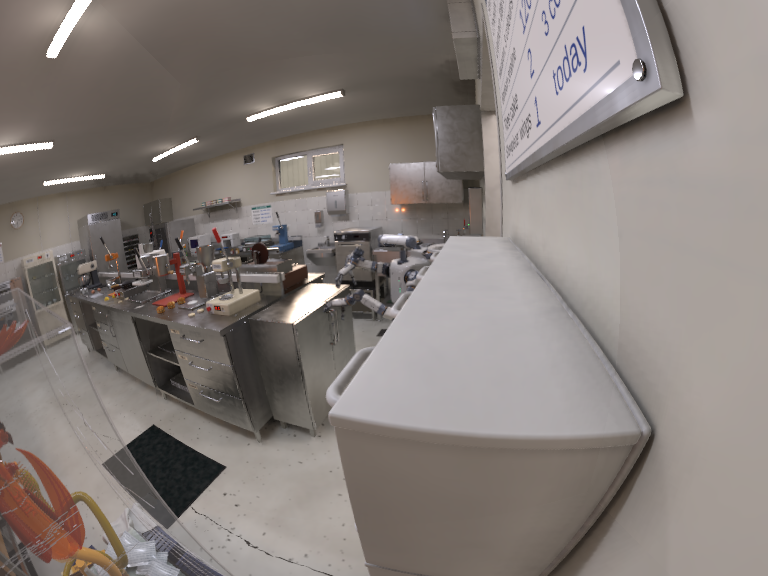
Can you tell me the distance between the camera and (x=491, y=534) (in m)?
0.12

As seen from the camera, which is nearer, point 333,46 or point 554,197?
point 554,197

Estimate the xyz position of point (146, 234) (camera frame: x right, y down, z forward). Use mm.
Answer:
(-5394, -1215, 5278)

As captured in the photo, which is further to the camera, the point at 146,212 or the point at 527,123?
the point at 146,212

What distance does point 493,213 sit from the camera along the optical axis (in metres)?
1.93

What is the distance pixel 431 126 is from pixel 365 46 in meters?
2.00

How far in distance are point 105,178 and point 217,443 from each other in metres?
5.24

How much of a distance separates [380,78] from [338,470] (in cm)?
300.2

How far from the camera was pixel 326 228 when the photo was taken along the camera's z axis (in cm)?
423.8

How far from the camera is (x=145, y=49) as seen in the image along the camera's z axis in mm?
963

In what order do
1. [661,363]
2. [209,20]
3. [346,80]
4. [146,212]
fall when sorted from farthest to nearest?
[146,212] > [346,80] > [209,20] > [661,363]

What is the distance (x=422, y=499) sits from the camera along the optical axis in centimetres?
12.1

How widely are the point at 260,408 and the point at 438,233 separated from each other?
9.711 feet

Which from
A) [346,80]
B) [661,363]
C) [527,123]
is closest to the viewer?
[661,363]

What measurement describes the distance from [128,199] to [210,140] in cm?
338.8

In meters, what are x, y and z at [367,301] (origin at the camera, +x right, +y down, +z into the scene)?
(-0.093, 0.076, 1.701)

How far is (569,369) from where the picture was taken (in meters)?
0.13

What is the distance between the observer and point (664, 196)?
8.3 centimetres

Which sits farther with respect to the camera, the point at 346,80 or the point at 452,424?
the point at 346,80

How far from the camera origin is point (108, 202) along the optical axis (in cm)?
419.6

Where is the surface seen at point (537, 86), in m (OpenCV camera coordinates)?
(0.152, -0.200, 0.225)

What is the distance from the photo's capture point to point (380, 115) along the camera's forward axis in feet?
11.12

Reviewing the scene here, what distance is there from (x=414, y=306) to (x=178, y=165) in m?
6.11
